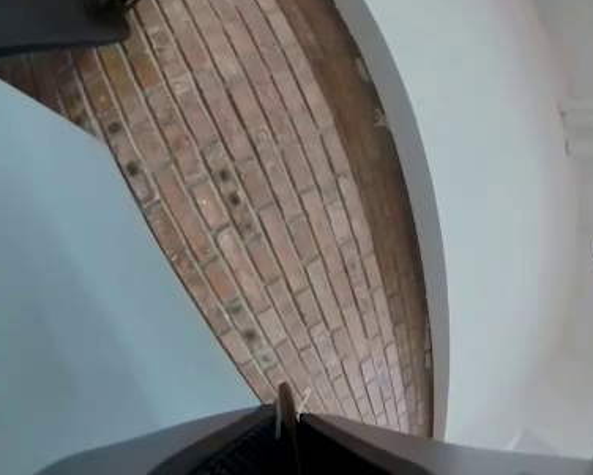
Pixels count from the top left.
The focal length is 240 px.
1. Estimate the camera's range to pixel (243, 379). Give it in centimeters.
60.1
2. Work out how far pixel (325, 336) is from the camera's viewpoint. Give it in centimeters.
69.4
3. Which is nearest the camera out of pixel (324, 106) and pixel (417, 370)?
pixel (324, 106)
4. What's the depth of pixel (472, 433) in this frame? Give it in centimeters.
96.8
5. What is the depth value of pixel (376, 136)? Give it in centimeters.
68.5
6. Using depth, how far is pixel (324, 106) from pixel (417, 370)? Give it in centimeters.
105.6
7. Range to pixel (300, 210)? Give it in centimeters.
62.9
